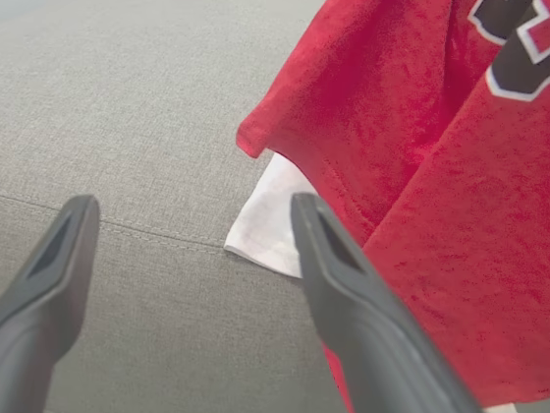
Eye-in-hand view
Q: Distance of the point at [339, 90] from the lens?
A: Estimated at 25.8 cm.
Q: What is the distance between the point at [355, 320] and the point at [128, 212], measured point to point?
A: They're about 27.1 cm apart.
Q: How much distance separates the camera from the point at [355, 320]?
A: I'd say 7.6 cm.
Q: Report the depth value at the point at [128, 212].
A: It's about 32.2 cm away.
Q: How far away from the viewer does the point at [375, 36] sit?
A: Roughly 24.2 cm from the viewpoint.
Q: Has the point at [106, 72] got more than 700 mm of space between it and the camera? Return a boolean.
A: false
